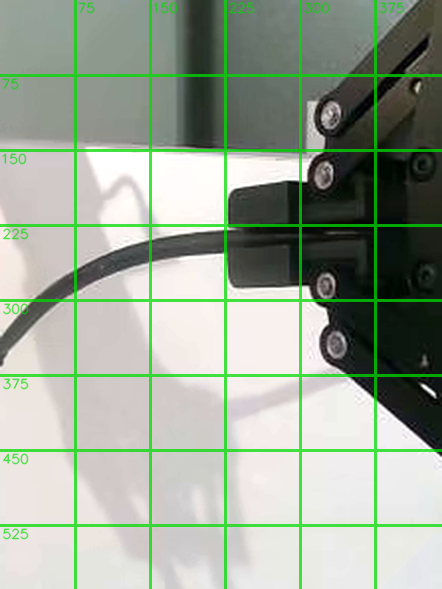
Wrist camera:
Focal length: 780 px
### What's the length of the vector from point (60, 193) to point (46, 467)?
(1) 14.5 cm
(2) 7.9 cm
1

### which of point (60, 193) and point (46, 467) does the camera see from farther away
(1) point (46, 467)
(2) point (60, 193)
1

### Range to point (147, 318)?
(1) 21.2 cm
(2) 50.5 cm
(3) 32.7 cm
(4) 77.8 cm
3

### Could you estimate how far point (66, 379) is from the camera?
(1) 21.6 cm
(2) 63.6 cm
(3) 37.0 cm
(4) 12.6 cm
3

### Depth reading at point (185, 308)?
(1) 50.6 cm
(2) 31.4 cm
2

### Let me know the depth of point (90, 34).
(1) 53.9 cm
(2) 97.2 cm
2

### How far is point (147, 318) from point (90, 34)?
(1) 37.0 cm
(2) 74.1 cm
2

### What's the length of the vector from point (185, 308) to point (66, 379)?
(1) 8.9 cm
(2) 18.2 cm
1

